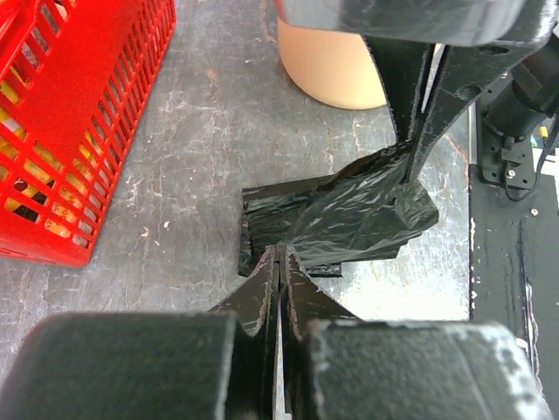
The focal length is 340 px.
From where this photo was taken, how far away is pixel (x=395, y=149)?
A. 334 millimetres
B. 674 millimetres
C. 165 millimetres
C. 165 millimetres
From where this photo was taken, how far away is pixel (x=452, y=292)?
A. 615 millimetres
B. 380 millimetres
B. 380 millimetres
From where this photo was taken, how far away is pixel (x=362, y=186)?
A. 163 millimetres
B. 235 millimetres
A. 163 millimetres
From where this photo was taken, how far away is pixel (x=331, y=89)?
A. 432 millimetres
B. 831 millimetres
A. 432 millimetres
